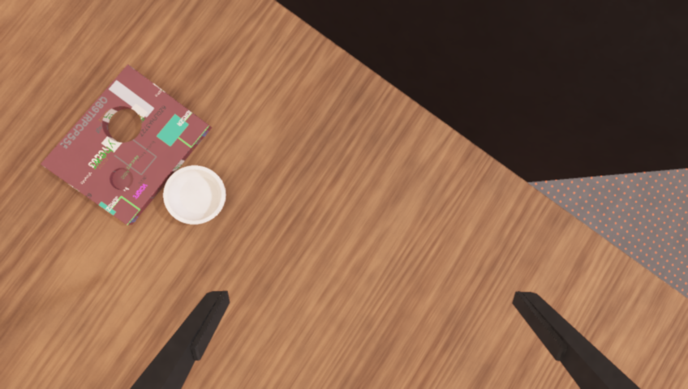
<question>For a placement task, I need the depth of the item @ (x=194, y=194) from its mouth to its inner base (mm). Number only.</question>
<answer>11</answer>
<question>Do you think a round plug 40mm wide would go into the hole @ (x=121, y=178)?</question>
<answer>no</answer>
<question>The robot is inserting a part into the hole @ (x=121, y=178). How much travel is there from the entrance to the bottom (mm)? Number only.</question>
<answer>4</answer>
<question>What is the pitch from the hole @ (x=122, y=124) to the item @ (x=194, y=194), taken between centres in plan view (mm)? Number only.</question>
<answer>101</answer>
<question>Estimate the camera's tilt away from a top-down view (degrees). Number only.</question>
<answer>6</answer>
